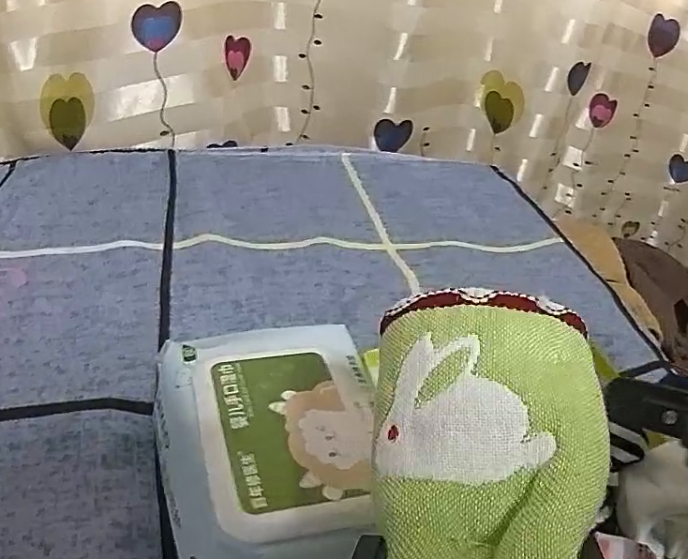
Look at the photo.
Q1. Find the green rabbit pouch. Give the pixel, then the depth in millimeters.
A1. column 490, row 519, 100 mm

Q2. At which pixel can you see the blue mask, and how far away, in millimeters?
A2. I don't see the blue mask anywhere in the frame.

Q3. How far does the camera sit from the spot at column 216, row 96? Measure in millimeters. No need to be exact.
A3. around 557 mm

